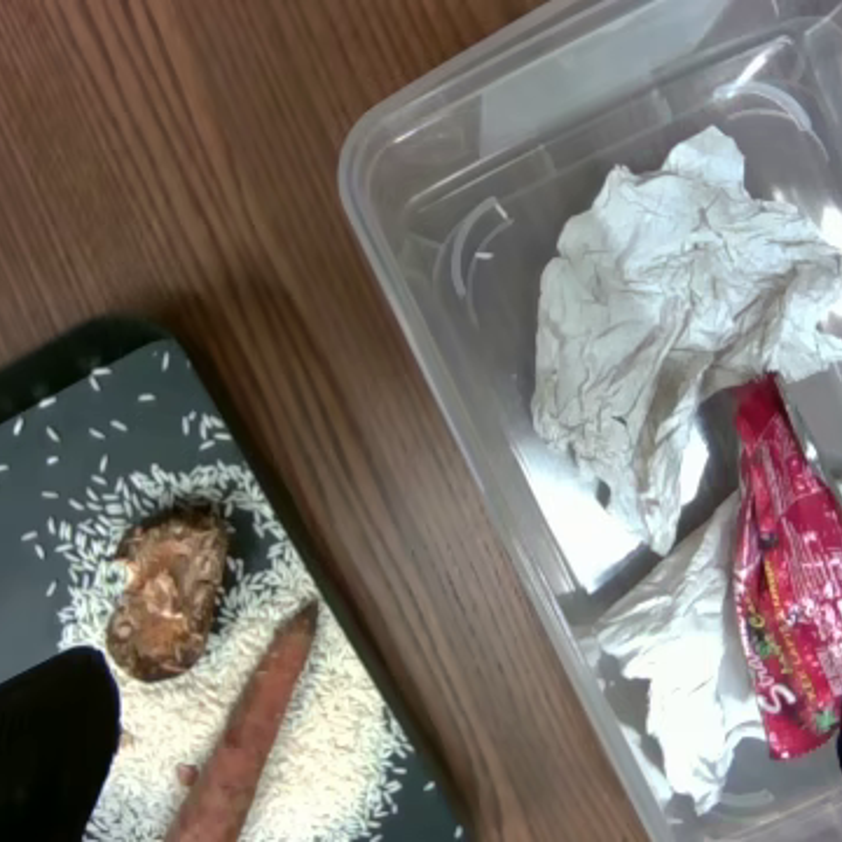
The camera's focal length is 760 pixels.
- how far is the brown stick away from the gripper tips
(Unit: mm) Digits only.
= 243
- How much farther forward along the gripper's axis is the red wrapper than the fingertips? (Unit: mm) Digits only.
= 143
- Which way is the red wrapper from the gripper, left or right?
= right
